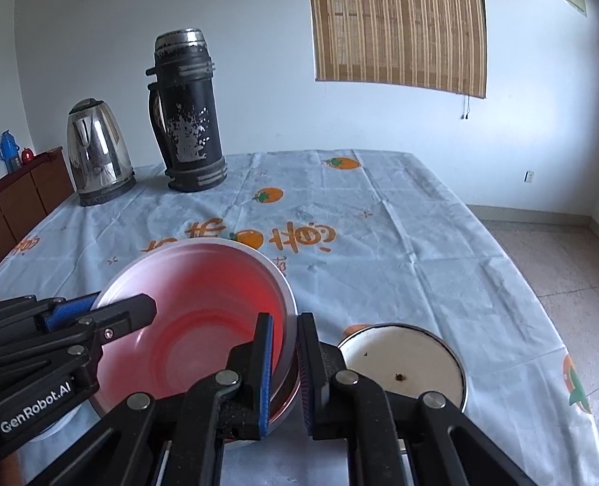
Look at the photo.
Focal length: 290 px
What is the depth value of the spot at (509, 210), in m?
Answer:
1.89
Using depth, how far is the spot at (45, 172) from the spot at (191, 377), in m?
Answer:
2.54
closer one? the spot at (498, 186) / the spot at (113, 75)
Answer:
spot at (113, 75)
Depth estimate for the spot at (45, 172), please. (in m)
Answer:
1.59
